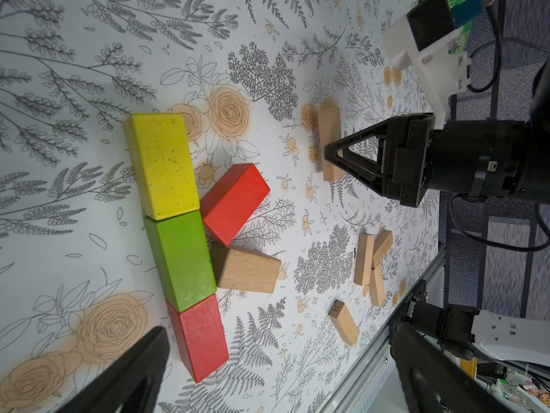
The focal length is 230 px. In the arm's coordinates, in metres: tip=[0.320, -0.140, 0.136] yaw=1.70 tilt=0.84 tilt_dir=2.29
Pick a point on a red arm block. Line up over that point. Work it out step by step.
Red arm block: pixel (231, 200)
Spot straight below the gripper: (190, 279)
Gap right in the image ≈ 0.031 m
Gap up in the image ≈ 0.050 m
Image right, in the arm's axes = (cos(yaw), sin(yaw)) = (cos(1.70), sin(1.70)) = (-0.129, 0.992)
Image up, in the arm's axes = (-sin(yaw), cos(yaw)) = (-0.992, -0.129)
Move = gap right × image right + gap up × image up = 0.031 × (-0.129, 0.992) + 0.050 × (-0.992, -0.129) = (-0.054, 0.024) m
New position = tip + move = (0.320, -0.140) + (-0.054, 0.024) = (0.266, -0.116) m
Distance to move = √((-0.054)² + 0.024²) = 0.059 m
Lined up before moving (within 0.02 m)? 0.059 ≥ 0.02, so no
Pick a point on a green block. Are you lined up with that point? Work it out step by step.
Green block: pixel (176, 235)
Spot straight below the gripper: (190, 279)
Gap right in the image ≈ -0.009 m
Gap up in the image ≈ 0.029 m
Image right, in the arm's axes = (cos(yaw), sin(yaw)) = (cos(1.70), sin(1.70)) = (-0.129, 0.992)
Image up, in the arm's axes = (-sin(yaw), cos(yaw)) = (-0.992, -0.129)
Move = gap right × image right + gap up × image up = -0.009 × (-0.129, 0.992) + 0.029 × (-0.992, -0.129) = (-0.028, -0.013) m
New position = tip + move = (0.320, -0.140) + (-0.028, -0.013) = (0.292, -0.153) m
Distance to move = √((-0.028)² + (-0.013)²) = 0.031 m
Lined up (within 0.02 m)? 0.031 ≥ 0.02, so no
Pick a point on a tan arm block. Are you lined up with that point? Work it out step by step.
Tan arm block: pixel (365, 243)
Spot straight below the gripper: (190, 279)
Gap right in the image ≈ 0.279 m
Gap up in the image ≈ -0.017 m, after correcting for the viewing angle (in raw pixels, the point is above the landing spot)
Image right, in the arm's axes = (cos(yaw), sin(yaw)) = (cos(1.70), sin(1.70)) = (-0.129, 0.992)
Image up, in the arm's axes = (-sin(yaw), cos(yaw)) = (-0.992, -0.129)
Move = gap right × image right + gap up × image up = 0.279 × (-0.129, 0.992) + (-0.017) × (-0.992, -0.129) = (-0.019, 0.279) m
New position = tip + move = (0.320, -0.140) + (-0.019, 0.279) = (0.301, 0.139) m
Distance to move = √((-0.019)² + 0.279²) = 0.280 m
Lined up (within 0.02 m)? 0.280 ≥ 0.02, so no
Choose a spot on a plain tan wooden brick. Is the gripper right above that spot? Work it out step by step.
Plain tan wooden brick: pixel (245, 269)
Spot straight below the gripper: (190, 279)
Gap right in the image ≈ 0.046 m
Gap up in the image ≈ -0.003 m
Image right, in the arm's axes = (cos(yaw), sin(yaw)) = (cos(1.70), sin(1.70)) = (-0.129, 0.992)
Image up, in the arm's axes = (-sin(yaw), cos(yaw)) = (-0.992, -0.129)
Move = gap right × image right + gap up × image up = 0.046 × (-0.129, 0.992) + (-0.003) × (-0.992, -0.129) = (-0.003, 0.046) m
New position = tip + move = (0.320, -0.140) + (-0.003, 0.046) = (0.317, -0.094) m
Distance to move = √((-0.003)² + 0.046²) = 0.046 m
Lined up (within 0.02 m)? 0.046 ≥ 0.02, so no
